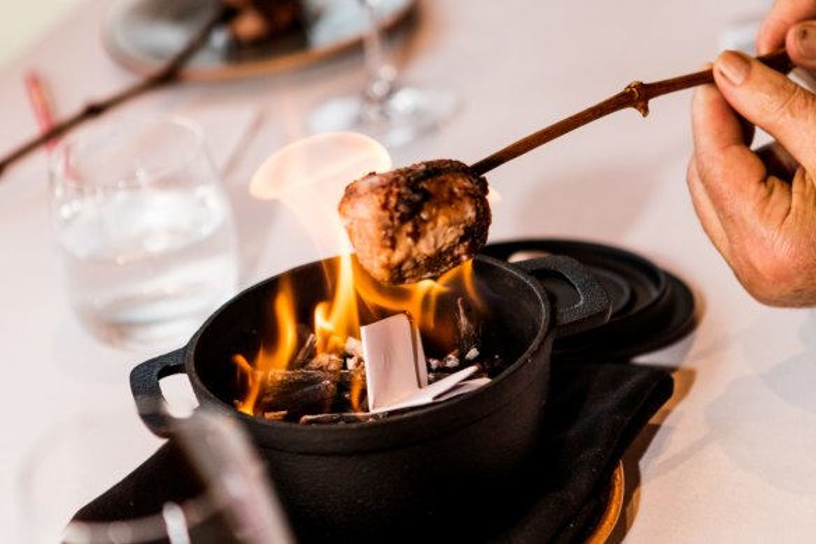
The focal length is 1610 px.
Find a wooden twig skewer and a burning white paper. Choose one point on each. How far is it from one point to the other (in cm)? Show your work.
Wooden twig skewer: at (614, 105), depth ≈ 64.2 cm
Burning white paper: at (403, 367), depth ≈ 66.6 cm
Gap across the image ≈ 13.5 cm
Depth gap = 66.6 - 64.2 = 2.4 cm
Straight-line distance = √(gap across the image² + depth gap²) = √(13.5² + 2.4²) = 13.7 cm
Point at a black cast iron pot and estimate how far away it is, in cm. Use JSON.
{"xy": [403, 441], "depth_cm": 59.4}
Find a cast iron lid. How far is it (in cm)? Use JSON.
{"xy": [628, 292], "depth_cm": 78.0}
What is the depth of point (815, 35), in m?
0.72
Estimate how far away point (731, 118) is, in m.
0.73
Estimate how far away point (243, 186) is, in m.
0.99
